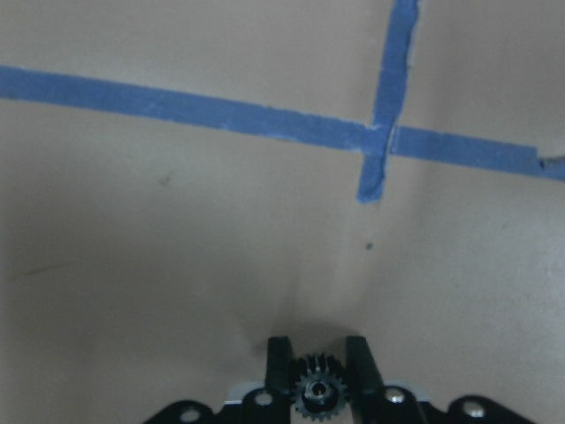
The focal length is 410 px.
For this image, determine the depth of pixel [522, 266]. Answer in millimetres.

151 mm

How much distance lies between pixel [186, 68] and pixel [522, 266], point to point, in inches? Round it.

5 in

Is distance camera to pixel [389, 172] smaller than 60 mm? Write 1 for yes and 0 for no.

0

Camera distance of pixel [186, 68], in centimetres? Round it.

14 cm

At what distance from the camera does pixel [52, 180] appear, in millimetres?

141 mm

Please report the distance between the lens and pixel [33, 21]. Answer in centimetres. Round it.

13 cm

